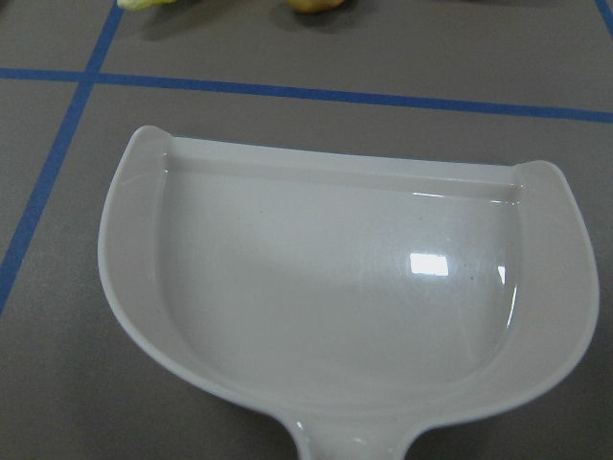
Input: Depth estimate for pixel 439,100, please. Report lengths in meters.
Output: 0.308 meters
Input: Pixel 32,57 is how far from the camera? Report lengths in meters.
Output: 0.307 meters
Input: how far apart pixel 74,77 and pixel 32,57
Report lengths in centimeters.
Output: 3.8 centimeters
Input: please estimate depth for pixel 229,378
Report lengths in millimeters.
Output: 208 millimeters
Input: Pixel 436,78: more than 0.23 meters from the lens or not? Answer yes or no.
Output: yes
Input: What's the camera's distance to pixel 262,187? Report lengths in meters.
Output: 0.263 meters
